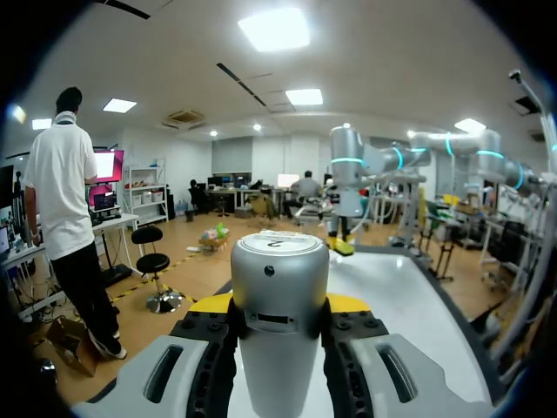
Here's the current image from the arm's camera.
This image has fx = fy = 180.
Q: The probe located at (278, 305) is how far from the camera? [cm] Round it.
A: Around 7 centimeters.
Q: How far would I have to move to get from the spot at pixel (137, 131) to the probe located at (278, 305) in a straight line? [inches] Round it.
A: Around 205 inches.
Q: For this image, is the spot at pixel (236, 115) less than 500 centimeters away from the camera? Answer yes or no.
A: Yes.
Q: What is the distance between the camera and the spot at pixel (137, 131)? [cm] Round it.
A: Around 314 centimeters.
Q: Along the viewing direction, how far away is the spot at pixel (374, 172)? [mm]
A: Around 569 millimeters.
